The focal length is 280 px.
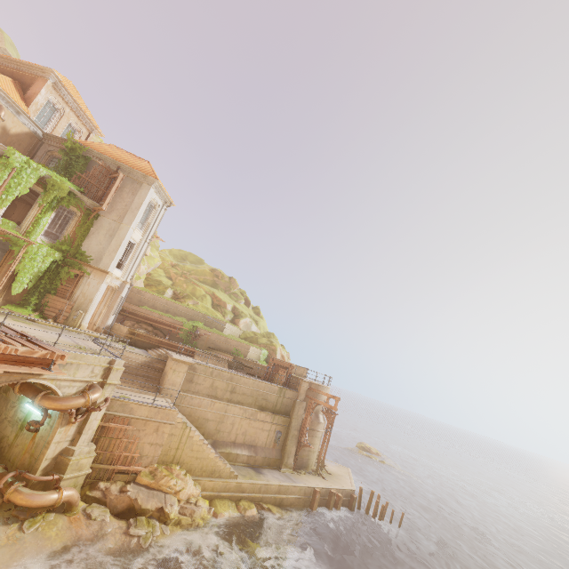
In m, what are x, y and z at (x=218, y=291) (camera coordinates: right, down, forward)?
(-9.40, 0.95, 40.38)

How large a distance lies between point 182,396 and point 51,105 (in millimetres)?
24862

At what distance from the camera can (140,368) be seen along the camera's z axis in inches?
738

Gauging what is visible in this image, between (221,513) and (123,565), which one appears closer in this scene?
(123,565)

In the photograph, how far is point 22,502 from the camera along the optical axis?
35.8ft

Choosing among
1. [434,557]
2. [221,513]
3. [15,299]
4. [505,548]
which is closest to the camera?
[221,513]

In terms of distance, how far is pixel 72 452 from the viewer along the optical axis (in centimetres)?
1257

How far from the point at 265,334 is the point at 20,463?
2749 centimetres

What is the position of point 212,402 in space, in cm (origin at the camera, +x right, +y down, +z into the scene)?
(-513, 833, 2012)

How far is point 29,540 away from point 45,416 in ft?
14.1

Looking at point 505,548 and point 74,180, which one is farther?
point 505,548

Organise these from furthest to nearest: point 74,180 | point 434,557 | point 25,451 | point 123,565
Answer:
point 434,557 > point 74,180 > point 25,451 > point 123,565

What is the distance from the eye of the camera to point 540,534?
125 feet

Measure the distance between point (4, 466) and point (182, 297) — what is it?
21.4 meters

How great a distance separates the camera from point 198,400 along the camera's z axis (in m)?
19.6

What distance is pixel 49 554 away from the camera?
1056 centimetres

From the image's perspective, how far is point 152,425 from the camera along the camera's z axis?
15.5 meters

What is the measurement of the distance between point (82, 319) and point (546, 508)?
89026 mm

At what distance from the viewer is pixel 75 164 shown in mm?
21641

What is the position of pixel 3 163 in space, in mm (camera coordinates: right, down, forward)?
(-16907, -7292, 17094)

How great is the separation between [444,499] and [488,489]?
93.0ft

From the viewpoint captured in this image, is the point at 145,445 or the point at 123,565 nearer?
the point at 123,565

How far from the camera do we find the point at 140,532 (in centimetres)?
1299
